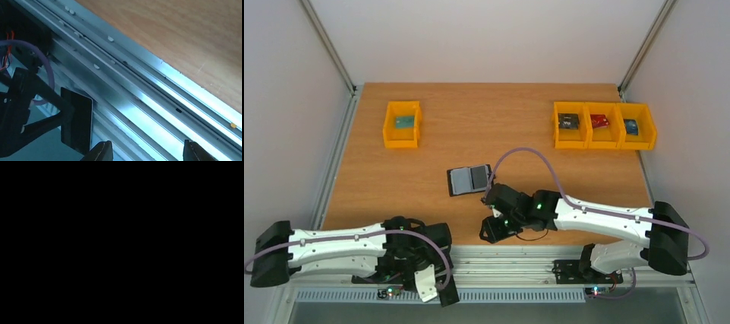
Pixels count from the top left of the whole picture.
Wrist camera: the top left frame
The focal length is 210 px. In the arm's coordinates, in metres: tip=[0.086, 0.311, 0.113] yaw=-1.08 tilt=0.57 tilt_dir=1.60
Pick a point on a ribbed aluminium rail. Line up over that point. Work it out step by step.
Ribbed aluminium rail: at (153, 106)
Spot straight below the gripper: (208, 95)
Offset right in the picture ≈ -0.054 m
Offset up in the picture ≈ -0.020 m
Picture right, in the arm's axes = (cos(yaw), sin(yaw)) = (cos(-1.08), sin(-1.08)) = (0.471, -0.882)
Picture up, in the arm's axes = (-sin(yaw), cos(yaw)) = (0.882, 0.471)
Move = offset right · picture right + offset up · picture up = -0.054 · (0.471, -0.882) + (-0.020) · (0.882, 0.471) = (-0.043, 0.038) m
Goal = tip + move = (0.086, 0.311) + (-0.043, 0.038) = (0.043, 0.349) m
Length of the move = √((-0.043)² + 0.038²) = 0.057 m
Lined up to begin with (within 0.02 m)? 0.057 ≥ 0.02, so no
